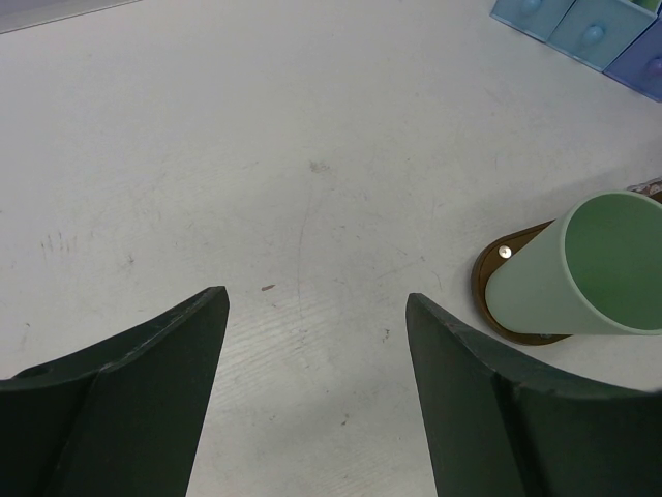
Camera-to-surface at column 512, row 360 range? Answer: Around 0.084 meters.
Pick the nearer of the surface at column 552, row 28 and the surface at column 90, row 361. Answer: It looks like the surface at column 90, row 361 is nearer.
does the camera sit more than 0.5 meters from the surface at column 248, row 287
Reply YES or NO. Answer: NO
